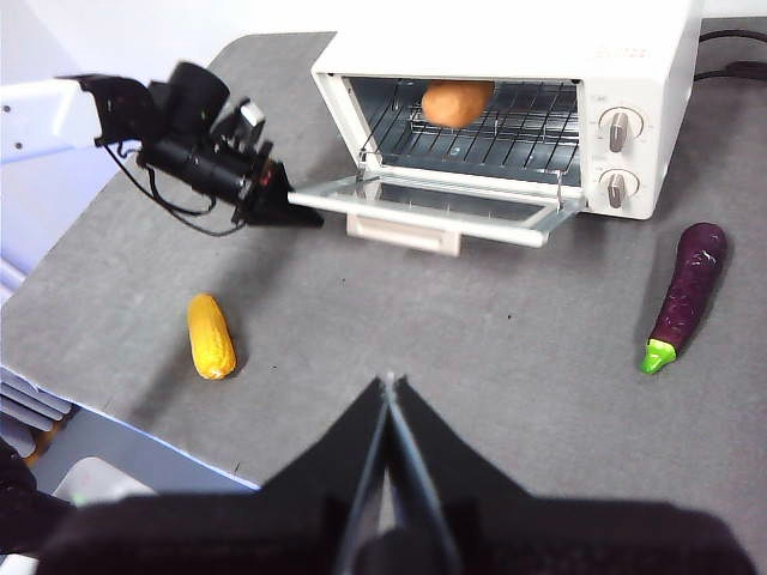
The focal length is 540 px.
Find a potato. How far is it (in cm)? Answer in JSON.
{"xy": [456, 101], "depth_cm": 56.5}
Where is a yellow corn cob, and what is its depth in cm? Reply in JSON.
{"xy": [212, 337], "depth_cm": 64.3}
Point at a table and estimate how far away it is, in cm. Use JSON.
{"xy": [503, 347], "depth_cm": 56.6}
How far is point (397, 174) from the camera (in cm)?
70.6
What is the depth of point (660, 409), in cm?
48.7
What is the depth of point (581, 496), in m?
0.466
